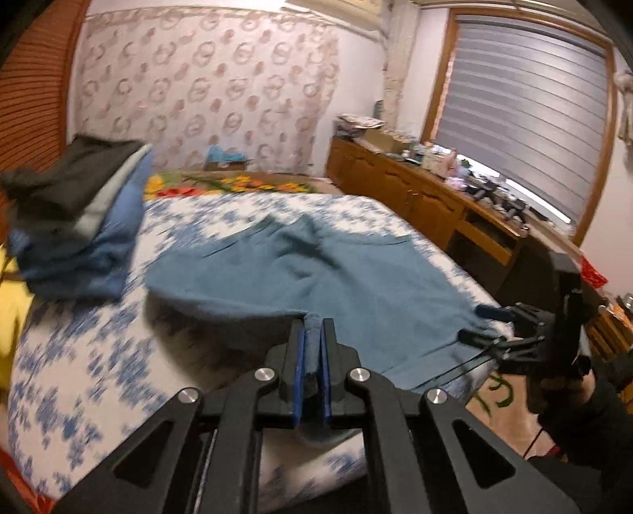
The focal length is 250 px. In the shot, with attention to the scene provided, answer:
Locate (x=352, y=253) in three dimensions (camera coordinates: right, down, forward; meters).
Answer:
(0.052, -0.005, 0.359)

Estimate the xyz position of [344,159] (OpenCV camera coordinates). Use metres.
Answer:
(0.250, -0.874, 2.104)

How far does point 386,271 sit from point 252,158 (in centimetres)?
198.6

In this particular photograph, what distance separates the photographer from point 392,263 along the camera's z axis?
36.3 centimetres

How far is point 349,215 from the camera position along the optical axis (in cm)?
49.5

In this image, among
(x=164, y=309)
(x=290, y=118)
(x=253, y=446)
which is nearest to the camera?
(x=253, y=446)

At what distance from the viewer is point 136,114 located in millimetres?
1294

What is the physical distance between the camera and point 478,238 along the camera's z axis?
113.3cm

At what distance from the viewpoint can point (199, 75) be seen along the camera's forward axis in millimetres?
1373

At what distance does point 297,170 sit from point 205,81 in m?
1.197

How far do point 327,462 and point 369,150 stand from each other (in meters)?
1.983

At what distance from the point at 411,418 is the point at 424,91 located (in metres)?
2.316

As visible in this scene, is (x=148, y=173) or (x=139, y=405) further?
(x=148, y=173)

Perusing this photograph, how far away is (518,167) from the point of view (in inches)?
45.80

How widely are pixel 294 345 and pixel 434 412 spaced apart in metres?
0.058

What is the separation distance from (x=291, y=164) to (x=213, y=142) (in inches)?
29.32

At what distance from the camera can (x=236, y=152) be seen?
190.5 cm

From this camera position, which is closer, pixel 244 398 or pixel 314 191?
pixel 244 398

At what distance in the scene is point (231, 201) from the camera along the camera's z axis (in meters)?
0.435

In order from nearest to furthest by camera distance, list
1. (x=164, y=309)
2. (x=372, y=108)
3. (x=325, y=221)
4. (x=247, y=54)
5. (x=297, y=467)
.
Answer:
(x=297, y=467) < (x=164, y=309) < (x=325, y=221) < (x=247, y=54) < (x=372, y=108)

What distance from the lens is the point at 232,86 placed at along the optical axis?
61.21 inches

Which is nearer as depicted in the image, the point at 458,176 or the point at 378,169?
the point at 458,176

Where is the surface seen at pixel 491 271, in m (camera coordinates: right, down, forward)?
(0.997, 0.077, 1.164)
